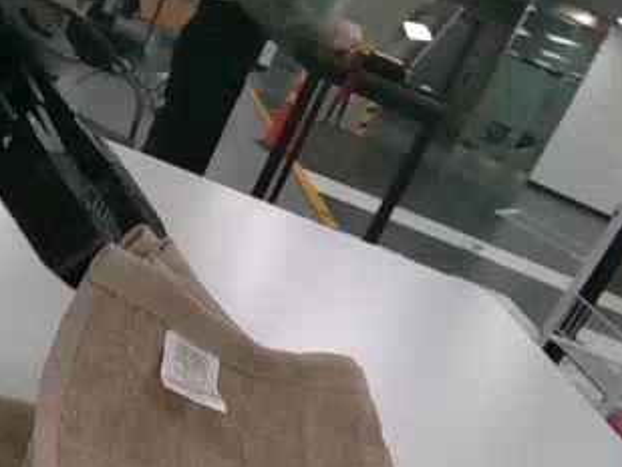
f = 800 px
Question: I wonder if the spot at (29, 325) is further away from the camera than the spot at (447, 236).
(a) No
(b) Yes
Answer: (a) No

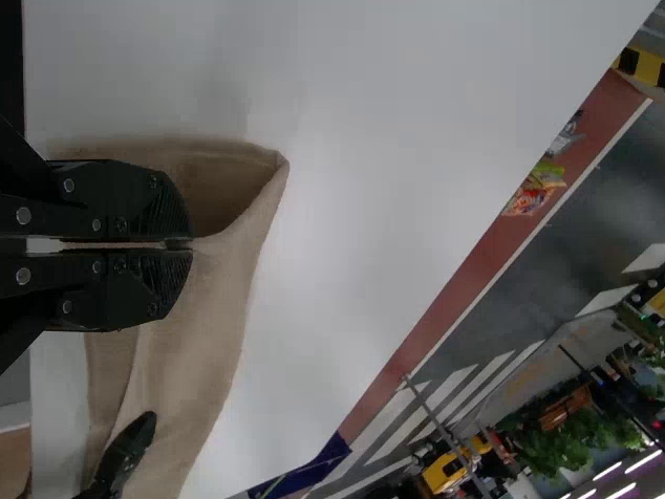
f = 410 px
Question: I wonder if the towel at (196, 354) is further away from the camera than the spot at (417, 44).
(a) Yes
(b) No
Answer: (a) Yes

